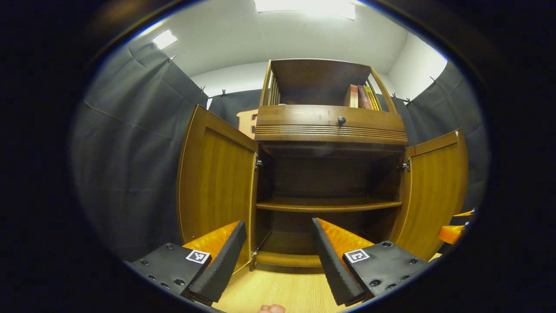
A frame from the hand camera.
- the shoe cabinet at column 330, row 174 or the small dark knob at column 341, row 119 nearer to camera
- When the shoe cabinet at column 330, row 174 and the small dark knob at column 341, row 119 are compared by distance to the camera, the closer is the small dark knob.
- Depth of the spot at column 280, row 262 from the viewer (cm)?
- The range from the camera to the spot at column 280, row 262 is 39.5 cm.
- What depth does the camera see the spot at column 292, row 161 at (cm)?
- From the viewpoint of this photo, the spot at column 292, row 161 is 73.1 cm away.
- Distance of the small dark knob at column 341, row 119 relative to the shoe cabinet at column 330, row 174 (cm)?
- The estimated distance from the small dark knob at column 341, row 119 to the shoe cabinet at column 330, row 174 is 40.4 cm.
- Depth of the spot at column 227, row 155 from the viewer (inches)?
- Looking through the camera, the spot at column 227, row 155 is about 11.2 in away.
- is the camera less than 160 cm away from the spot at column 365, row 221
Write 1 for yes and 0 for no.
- 1
